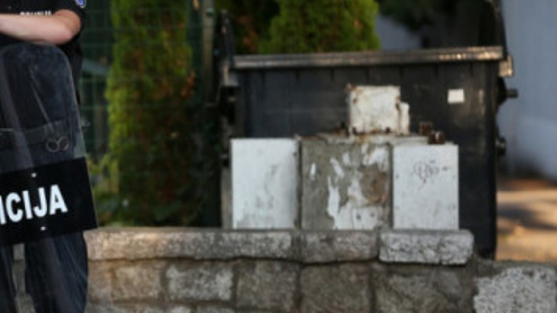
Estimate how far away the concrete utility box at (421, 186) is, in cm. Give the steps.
Endpoints: (425, 143), (425, 229)
Physical size ≈ 38.5 cm
Size in pixels = 229 − 143 = 86 px
Focal length ≈ 3840 px
Depth = focal length × physical size / size in pixels = 3840 × 38.5 / 86 = 1719.1 cm
